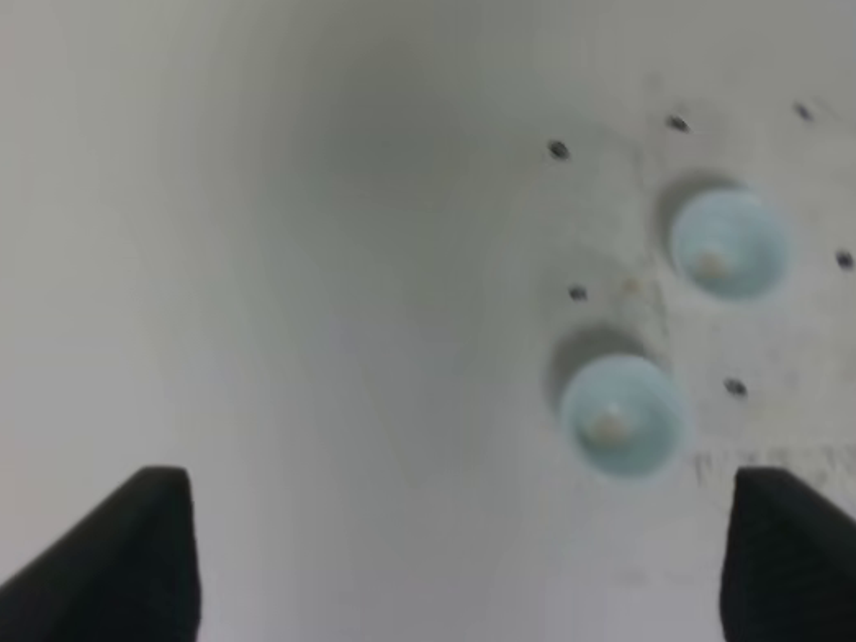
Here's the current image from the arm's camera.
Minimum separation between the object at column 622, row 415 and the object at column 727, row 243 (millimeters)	52
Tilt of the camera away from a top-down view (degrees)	11
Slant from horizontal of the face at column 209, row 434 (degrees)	0
